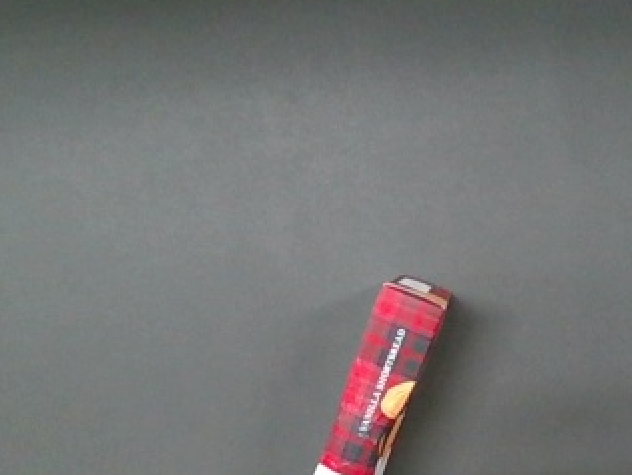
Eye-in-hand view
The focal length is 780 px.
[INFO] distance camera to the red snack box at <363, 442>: 47.3 centimetres
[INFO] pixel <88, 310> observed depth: 59.5 centimetres
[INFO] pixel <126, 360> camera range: 58.9 centimetres
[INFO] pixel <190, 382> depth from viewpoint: 58.0 centimetres
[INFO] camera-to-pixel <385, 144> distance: 55.6 centimetres
